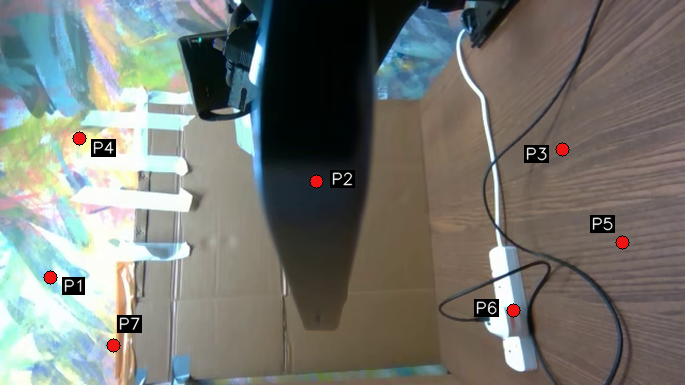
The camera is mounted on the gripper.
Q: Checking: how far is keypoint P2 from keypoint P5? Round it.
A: My estimate is 49 centimetres.
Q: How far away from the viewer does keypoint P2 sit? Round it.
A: 5 centimetres from the camera.
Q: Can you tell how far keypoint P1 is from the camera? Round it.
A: That's 96 centimetres.
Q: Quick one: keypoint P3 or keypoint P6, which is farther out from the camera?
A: That would be keypoint P6.
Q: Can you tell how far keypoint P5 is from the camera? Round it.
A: I'd say 41 centimetres.
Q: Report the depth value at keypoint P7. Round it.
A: Somewhere near 94 centimetres.
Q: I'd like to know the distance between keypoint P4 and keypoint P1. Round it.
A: About 41 centimetres, straight-line.
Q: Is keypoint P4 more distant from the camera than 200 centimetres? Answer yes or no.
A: No
